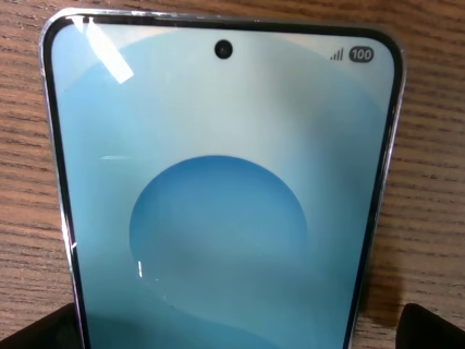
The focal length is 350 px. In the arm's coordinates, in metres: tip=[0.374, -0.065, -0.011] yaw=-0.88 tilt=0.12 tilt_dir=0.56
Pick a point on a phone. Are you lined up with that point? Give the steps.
Phone: at (223, 115)
Going straight down, the gripper lands at: (244, 321)
Gap right in the image ≈ -0.004 m
Gap up in the image ≈ 0.054 m
Image right, in the arm's axes = (cos(yaw), sin(yaw)) = (cos(-0.88), sin(-0.88)) = (0.637, -0.771)
Image up, in the arm's axes = (-sin(yaw), cos(yaw)) = (0.771, 0.637)
Move = gap right × image right + gap up × image up = -0.004 × (0.637, -0.771) + 0.054 × (0.771, 0.637) = (0.039, 0.037) m
Target = tip + move = (0.374, -0.065) + (0.039, 0.037) = (0.413, -0.028) m
Distance to move = √(0.039² + 0.037²) = 0.054 m
Lined up (within 0.02 m)? 0.054 ≥ 0.02, so no
